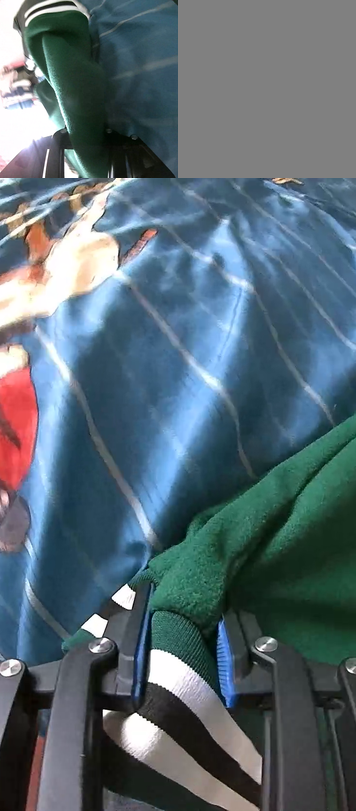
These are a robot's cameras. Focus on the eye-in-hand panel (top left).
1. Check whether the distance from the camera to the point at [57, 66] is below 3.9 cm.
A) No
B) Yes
A)
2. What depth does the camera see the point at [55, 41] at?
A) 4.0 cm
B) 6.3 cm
B)
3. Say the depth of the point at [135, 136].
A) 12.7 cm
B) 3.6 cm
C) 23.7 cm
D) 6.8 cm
D)
